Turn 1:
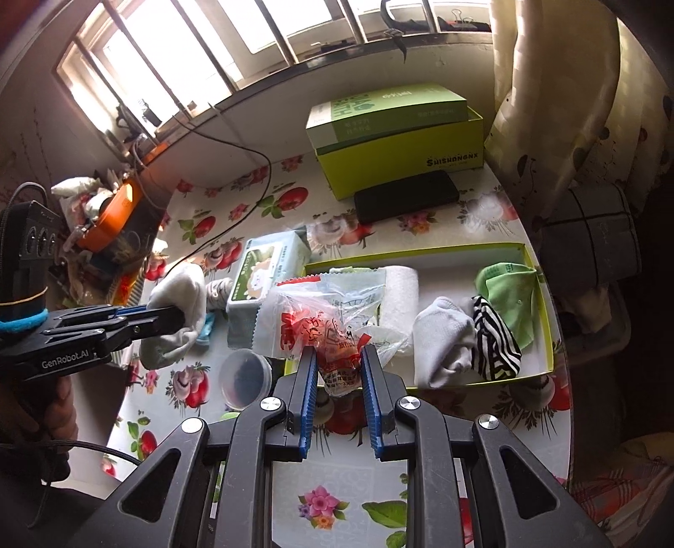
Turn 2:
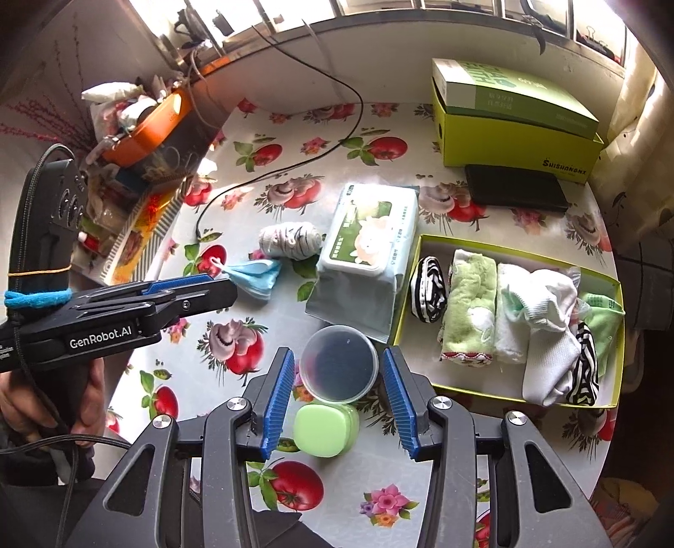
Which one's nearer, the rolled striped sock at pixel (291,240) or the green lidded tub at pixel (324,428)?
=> green lidded tub
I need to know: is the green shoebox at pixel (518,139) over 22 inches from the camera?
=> Nope.
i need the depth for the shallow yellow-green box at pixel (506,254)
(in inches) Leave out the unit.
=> 9.5
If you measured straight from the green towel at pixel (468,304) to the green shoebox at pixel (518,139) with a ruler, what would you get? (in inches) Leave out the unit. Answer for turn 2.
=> 10.2
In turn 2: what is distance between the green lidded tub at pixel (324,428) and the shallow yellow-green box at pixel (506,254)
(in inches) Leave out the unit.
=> 10.1
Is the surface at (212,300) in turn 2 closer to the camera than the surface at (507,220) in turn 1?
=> Yep.
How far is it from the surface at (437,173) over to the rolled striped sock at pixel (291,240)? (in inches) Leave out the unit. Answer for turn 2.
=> 9.4
